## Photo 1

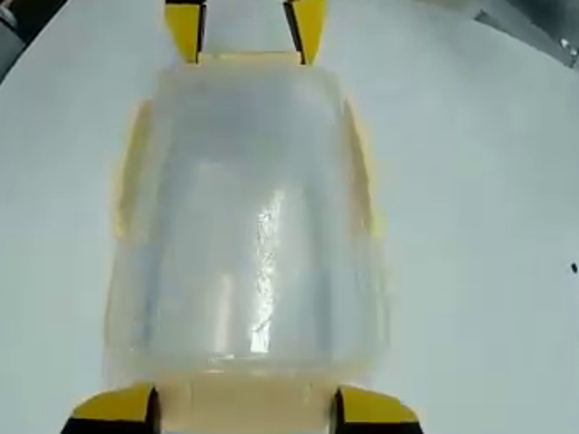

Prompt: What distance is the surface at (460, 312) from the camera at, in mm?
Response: 226mm

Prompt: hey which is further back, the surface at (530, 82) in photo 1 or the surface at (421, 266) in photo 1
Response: The surface at (530, 82) in photo 1

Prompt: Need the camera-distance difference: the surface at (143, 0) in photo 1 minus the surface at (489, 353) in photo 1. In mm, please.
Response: 157mm

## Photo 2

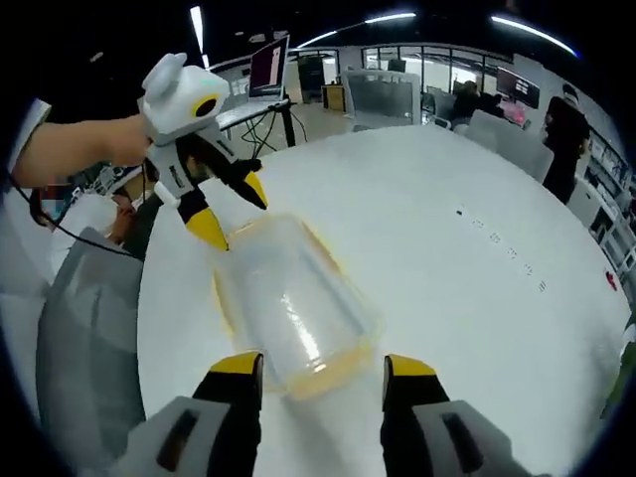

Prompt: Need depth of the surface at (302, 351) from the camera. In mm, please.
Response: 201mm

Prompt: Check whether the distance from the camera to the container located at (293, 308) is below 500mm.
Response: Yes

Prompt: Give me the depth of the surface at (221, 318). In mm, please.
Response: 235mm

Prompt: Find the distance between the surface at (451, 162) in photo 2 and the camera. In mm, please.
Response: 451mm

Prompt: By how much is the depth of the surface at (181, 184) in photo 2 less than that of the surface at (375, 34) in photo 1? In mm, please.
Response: 247mm

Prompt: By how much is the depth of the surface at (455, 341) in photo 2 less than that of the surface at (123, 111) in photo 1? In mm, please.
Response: 85mm

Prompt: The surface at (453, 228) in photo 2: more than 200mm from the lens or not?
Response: Yes

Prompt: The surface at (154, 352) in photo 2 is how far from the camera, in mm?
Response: 203mm

